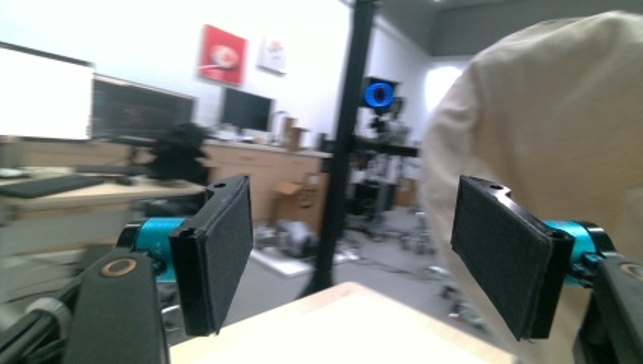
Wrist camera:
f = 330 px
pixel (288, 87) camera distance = 3.9 metres
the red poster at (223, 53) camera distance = 3.3 metres
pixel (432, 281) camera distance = 2.7 metres
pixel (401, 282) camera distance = 2.6 metres
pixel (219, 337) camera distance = 0.5 metres
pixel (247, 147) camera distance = 3.1 metres
